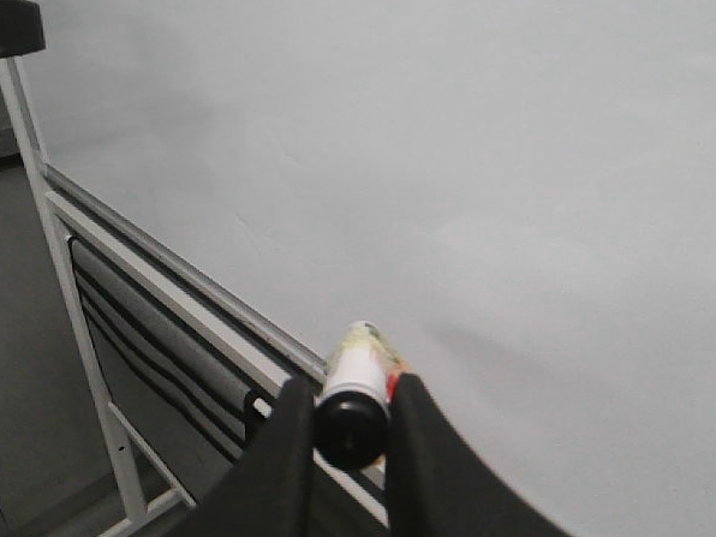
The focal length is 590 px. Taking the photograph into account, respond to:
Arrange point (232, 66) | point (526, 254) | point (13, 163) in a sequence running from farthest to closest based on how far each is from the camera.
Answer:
point (13, 163) → point (232, 66) → point (526, 254)

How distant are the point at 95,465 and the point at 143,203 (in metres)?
0.861

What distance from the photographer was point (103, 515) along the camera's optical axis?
123.0cm

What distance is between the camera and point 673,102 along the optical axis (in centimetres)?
19.4

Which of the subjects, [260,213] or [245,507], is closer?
[245,507]

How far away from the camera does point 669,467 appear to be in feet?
0.810

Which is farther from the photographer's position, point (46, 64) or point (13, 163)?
point (13, 163)

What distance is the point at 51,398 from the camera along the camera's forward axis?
3.408 feet

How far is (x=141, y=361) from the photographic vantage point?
27.79 inches

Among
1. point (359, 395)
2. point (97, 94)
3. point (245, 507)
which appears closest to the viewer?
point (245, 507)

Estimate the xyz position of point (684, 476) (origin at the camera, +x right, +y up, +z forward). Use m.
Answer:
(0.133, -0.084, 0.243)

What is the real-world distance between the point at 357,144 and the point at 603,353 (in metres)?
0.155

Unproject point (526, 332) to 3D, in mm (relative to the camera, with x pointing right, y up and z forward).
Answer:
(78, -29, 274)

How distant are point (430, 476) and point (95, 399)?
100.7cm

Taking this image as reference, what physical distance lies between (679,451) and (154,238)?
463mm

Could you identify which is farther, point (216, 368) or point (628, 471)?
point (216, 368)

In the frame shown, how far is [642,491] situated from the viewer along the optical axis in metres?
0.261

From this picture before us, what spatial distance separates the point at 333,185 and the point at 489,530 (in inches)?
11.00

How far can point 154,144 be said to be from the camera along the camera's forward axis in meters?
0.477

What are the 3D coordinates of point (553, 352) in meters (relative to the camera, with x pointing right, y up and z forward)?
(0.088, -0.038, 0.267)

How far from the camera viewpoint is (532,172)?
0.786 ft

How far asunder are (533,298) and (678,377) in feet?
0.206

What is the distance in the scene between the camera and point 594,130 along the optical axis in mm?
216
